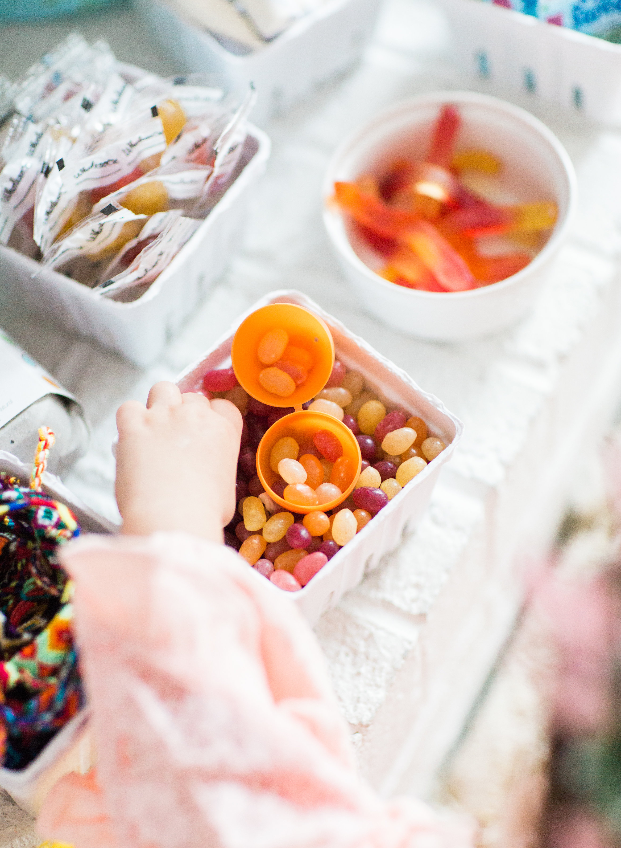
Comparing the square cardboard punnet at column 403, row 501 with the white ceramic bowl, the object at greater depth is the white ceramic bowl.
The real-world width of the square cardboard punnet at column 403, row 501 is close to 4.5 inches.
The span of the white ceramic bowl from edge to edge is 4.8 inches.
